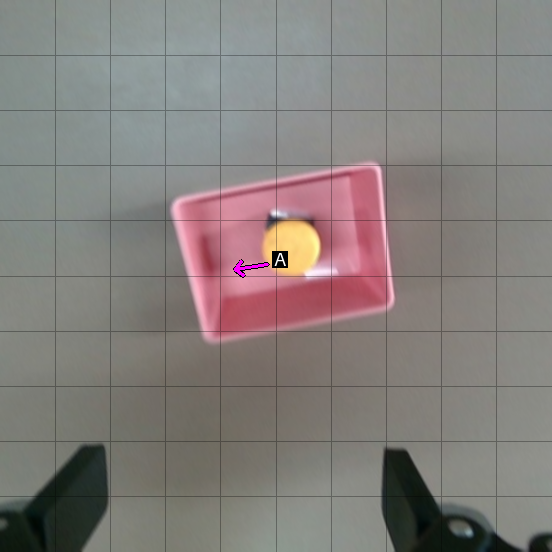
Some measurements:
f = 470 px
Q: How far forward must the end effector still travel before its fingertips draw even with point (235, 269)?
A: 24.9 centimetres forward.
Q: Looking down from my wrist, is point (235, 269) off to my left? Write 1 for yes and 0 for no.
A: 1
